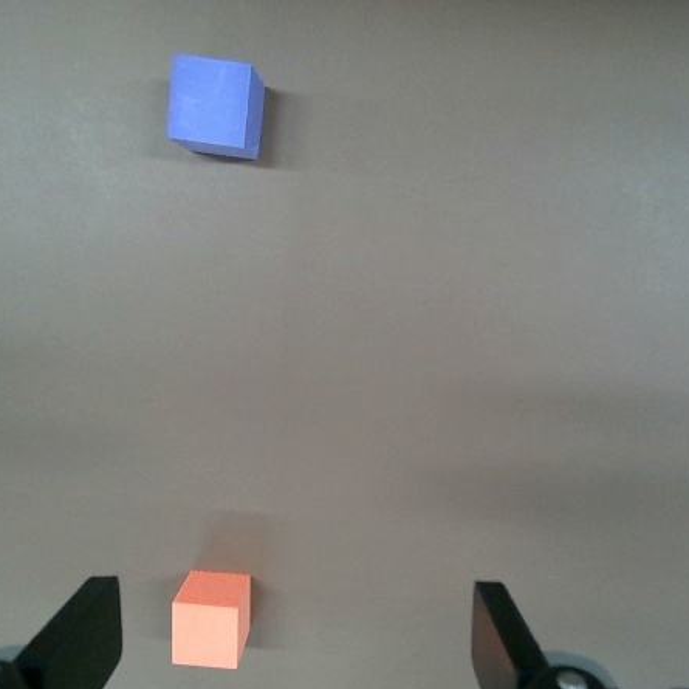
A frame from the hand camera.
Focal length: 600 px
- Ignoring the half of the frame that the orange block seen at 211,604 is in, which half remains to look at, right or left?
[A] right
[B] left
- A
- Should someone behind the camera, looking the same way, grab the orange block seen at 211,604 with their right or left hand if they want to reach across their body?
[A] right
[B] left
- A
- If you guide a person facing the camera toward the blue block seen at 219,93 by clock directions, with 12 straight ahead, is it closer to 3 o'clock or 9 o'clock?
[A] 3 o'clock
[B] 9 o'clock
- A
